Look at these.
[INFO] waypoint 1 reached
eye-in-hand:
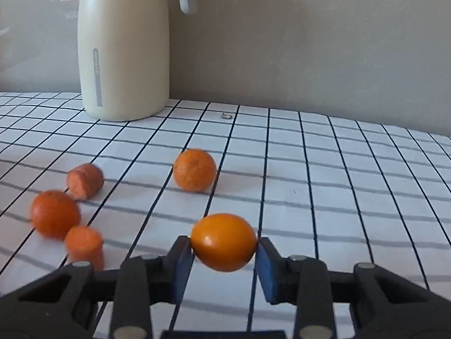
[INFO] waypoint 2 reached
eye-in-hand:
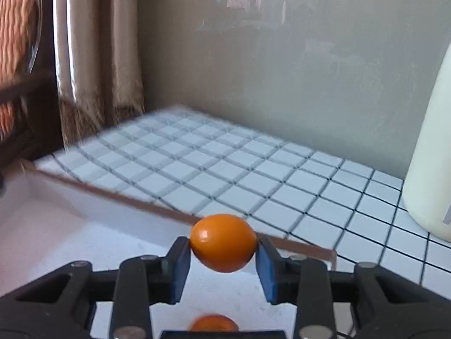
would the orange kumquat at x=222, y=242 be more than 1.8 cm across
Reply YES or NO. YES.
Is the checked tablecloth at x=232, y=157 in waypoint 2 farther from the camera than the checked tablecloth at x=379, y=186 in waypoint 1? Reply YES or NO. YES.
